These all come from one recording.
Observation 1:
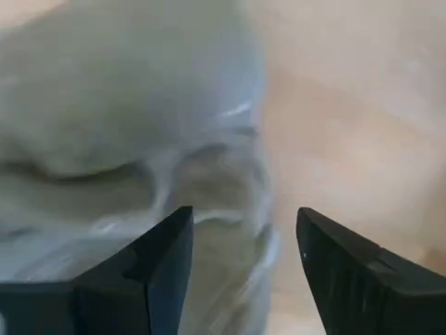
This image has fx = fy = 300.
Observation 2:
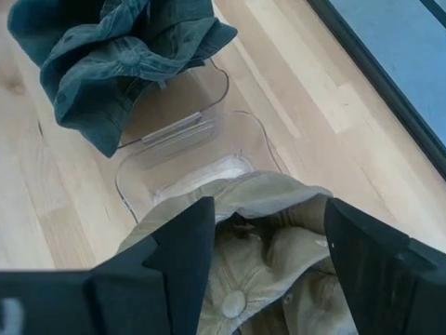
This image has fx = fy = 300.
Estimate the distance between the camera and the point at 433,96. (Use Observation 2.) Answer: 141.5 centimetres
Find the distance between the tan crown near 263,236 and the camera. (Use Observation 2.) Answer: 23.0 centimetres
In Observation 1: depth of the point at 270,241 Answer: 12.9 centimetres
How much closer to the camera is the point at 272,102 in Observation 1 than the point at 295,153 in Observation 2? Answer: 32.0 centimetres
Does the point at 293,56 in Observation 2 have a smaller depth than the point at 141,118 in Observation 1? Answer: no
